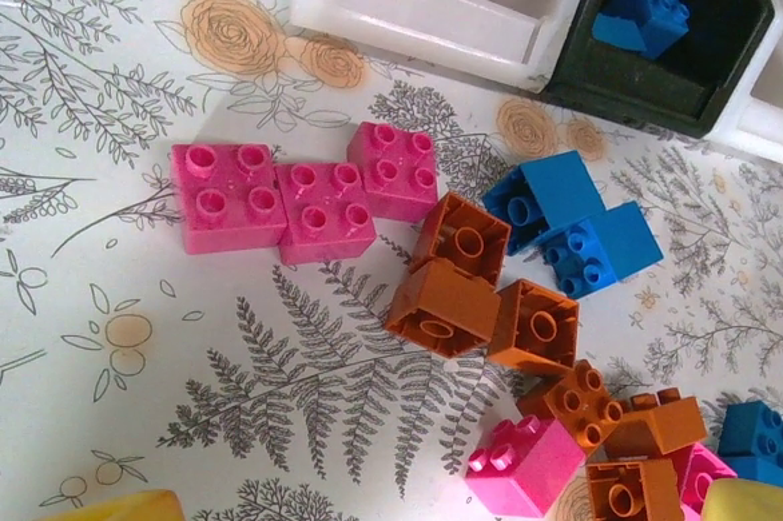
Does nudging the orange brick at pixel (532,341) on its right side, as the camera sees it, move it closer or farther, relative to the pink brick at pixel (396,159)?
closer
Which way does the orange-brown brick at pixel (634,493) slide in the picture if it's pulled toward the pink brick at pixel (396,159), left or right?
left
